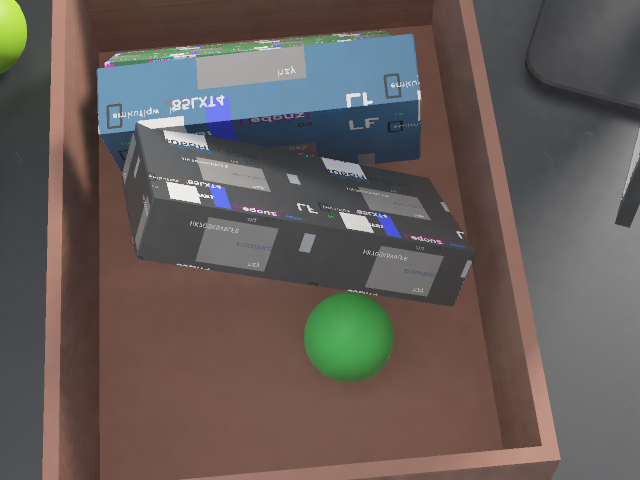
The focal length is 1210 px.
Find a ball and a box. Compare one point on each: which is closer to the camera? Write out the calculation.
Ball: at (349, 337), depth: about 71.0 cm
Box: at (291, 217), depth: about 62.9 cm
Depths: 62.9 < 71.0
Closer: box
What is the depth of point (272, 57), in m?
0.679
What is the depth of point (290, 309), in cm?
77.7
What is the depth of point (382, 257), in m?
0.651
